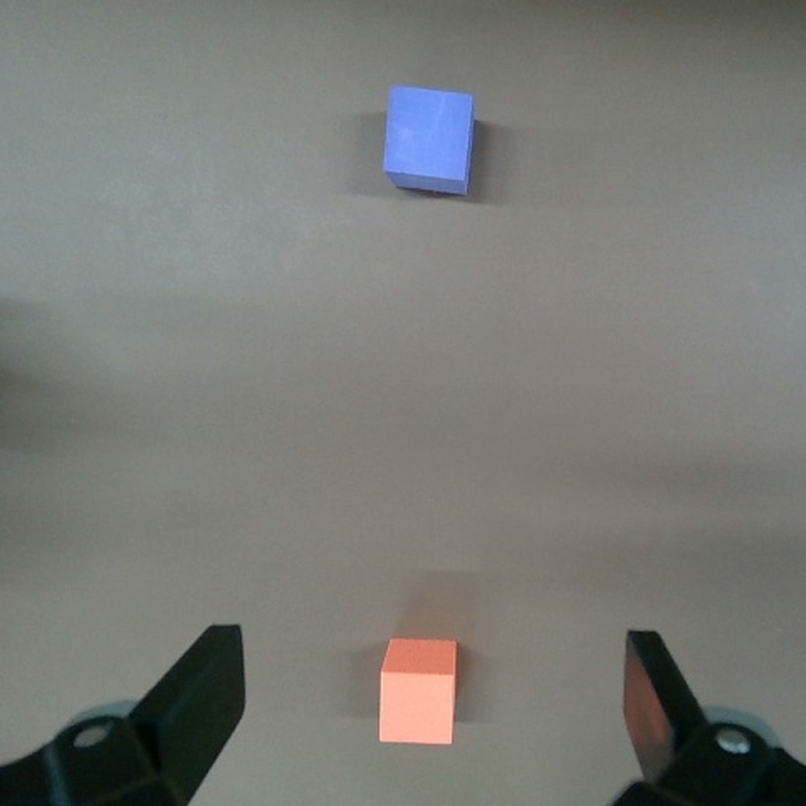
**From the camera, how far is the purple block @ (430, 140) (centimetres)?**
46.3 cm.

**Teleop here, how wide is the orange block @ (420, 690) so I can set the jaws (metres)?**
0.062 m.

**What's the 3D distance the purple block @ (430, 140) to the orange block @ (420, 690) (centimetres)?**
43.1 cm.

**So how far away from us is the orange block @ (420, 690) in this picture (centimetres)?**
53.3 cm.

